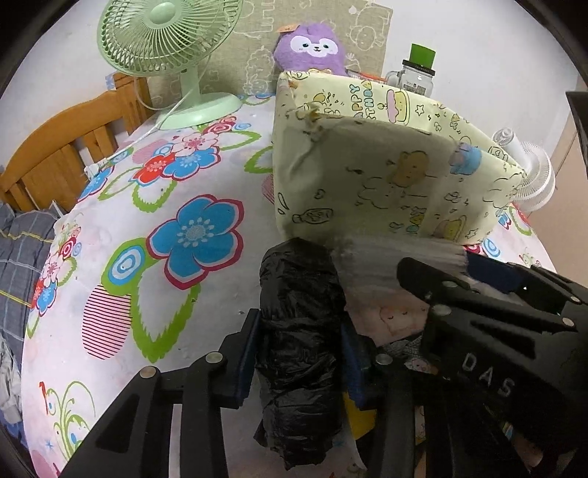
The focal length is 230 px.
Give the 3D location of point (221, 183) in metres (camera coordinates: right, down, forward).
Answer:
(-0.074, -0.073, 0.208)

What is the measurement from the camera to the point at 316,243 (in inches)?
5.38

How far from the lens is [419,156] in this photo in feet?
0.315

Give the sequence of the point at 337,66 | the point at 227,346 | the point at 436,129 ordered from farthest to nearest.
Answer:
1. the point at 337,66
2. the point at 436,129
3. the point at 227,346

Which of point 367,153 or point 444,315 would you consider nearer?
point 444,315

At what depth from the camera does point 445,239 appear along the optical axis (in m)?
0.151

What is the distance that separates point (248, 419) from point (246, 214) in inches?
5.94

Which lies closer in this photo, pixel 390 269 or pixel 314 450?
pixel 314 450

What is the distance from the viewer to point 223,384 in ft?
0.221

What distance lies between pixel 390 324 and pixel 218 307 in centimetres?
10.7

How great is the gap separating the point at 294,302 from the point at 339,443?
0.086 metres

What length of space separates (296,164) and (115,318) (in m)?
0.159

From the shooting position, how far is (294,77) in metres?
0.175

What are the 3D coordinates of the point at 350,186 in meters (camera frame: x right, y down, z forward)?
(0.028, -0.036, 0.108)

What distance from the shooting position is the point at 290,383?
8.6 centimetres

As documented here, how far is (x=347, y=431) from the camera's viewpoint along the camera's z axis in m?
0.093

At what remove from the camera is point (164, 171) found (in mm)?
223

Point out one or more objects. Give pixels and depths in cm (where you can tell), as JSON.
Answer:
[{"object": "green lid", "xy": [422, 56]}, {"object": "pale yellow cartoon-print fabric box", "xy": [386, 173], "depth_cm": 10.3}, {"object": "wooden chair", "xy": [66, 143]}, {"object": "purple plush toy", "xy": [312, 48]}, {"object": "green desk fan", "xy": [169, 40]}]
